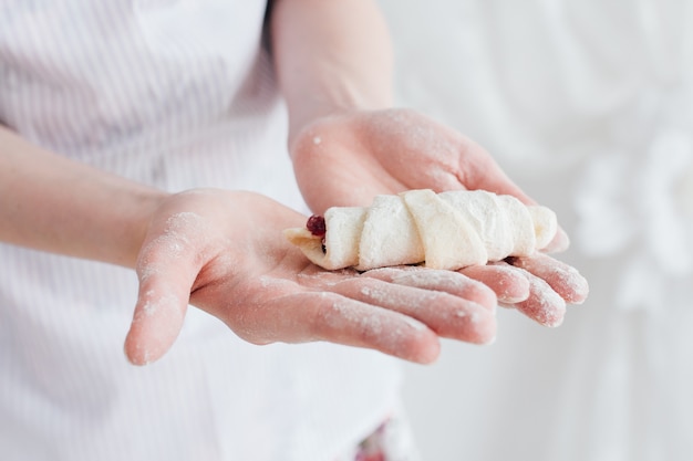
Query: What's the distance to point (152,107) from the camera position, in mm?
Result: 602mm
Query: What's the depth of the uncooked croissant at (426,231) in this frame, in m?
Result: 0.523m
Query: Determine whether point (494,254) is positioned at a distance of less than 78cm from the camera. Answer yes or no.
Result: yes
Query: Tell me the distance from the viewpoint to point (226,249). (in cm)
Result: 48.3cm
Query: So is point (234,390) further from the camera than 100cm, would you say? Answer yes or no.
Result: no
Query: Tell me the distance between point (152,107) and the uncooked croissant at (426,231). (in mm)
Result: 164mm
